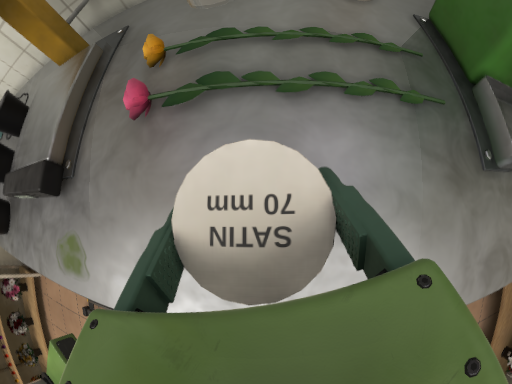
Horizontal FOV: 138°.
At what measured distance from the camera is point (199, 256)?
107 mm

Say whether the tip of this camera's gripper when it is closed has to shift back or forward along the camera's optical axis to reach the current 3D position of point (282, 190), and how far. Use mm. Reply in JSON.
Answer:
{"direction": "back", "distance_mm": 38}

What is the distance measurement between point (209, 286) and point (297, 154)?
0.278ft

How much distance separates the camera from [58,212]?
22.9 centimetres

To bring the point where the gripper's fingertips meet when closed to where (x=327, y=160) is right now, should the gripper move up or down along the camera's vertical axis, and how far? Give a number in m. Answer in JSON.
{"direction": "up", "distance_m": 0.033}

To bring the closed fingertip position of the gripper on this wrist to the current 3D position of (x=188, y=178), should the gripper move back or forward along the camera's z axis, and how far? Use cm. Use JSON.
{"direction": "back", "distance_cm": 3.0}

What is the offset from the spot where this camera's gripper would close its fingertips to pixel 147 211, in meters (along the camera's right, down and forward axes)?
(-0.112, 0.017, 0.058)

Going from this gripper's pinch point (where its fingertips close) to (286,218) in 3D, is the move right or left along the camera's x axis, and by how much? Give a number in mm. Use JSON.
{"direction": "right", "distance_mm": 18}

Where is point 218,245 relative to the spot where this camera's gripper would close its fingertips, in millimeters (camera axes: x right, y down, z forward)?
(-17, 24, -39)

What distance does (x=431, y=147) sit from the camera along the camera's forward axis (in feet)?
0.569

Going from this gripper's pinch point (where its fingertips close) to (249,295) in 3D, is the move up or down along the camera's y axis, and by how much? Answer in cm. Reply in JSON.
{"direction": "down", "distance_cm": 5.0}

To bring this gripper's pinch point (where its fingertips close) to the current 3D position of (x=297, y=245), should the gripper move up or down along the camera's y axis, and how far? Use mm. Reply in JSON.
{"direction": "down", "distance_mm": 23}

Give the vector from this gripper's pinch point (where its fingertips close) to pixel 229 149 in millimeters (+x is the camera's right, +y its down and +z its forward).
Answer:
(-12, -27, -30)

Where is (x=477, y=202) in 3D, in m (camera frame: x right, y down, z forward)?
(0.261, 0.012, 0.152)

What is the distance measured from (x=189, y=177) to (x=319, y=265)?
0.085 meters

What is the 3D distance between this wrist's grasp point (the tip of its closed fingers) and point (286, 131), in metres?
0.087

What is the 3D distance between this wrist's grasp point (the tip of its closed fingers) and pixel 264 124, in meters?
0.091

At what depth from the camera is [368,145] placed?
0.605ft

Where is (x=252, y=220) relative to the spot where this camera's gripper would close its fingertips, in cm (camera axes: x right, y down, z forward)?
(0.1, 1.1, -3.9)

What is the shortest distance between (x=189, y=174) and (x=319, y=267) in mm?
86
